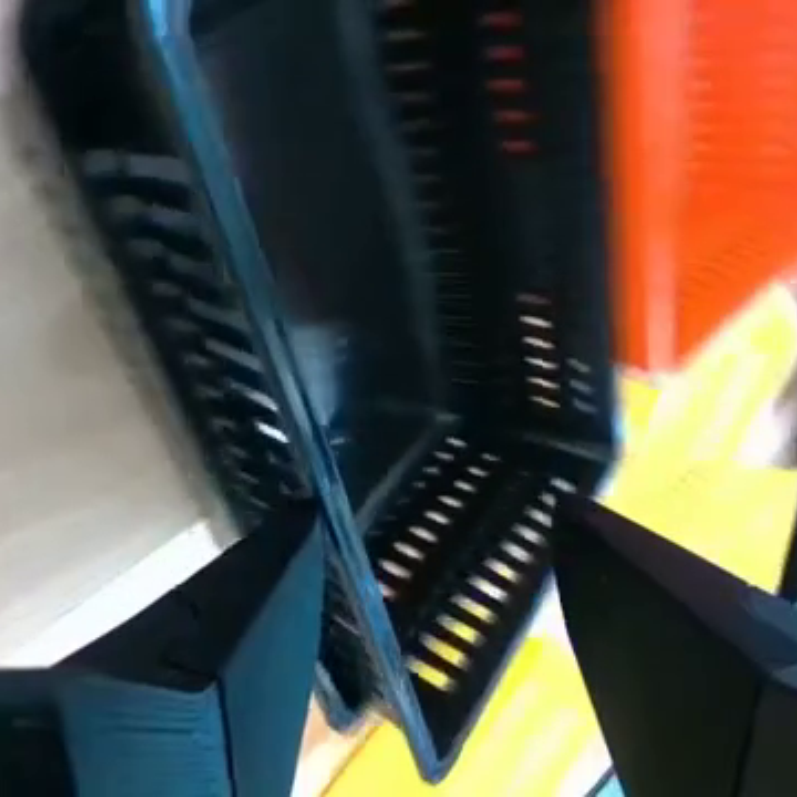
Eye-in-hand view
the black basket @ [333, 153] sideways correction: Left by 0.021 metres.
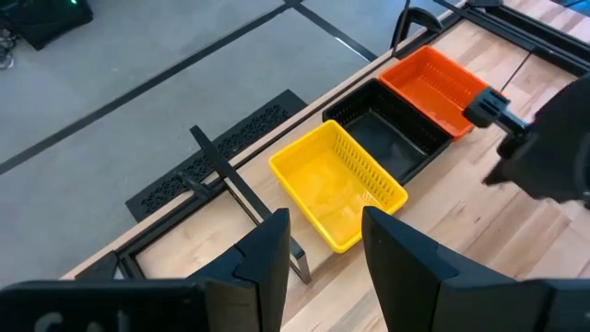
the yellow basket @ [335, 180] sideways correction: Right by 0.045 metres.
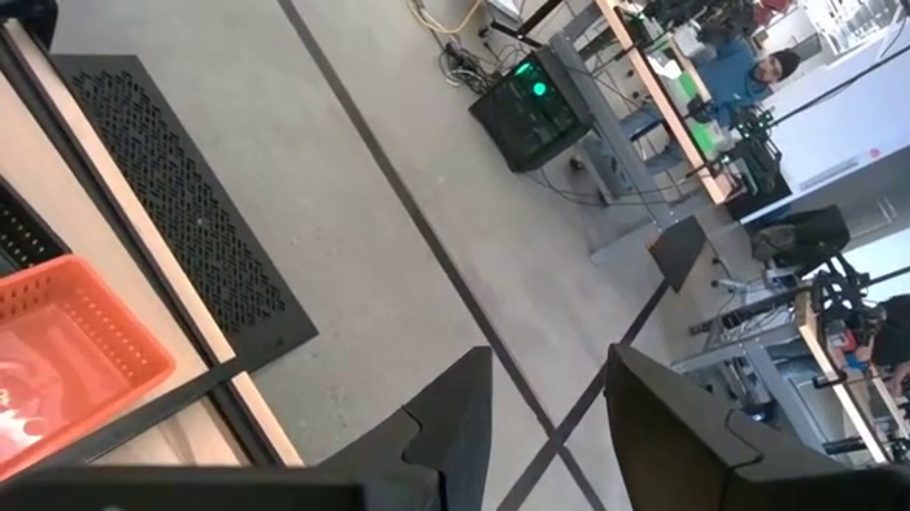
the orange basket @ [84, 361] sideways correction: Left by 0.339 metres.
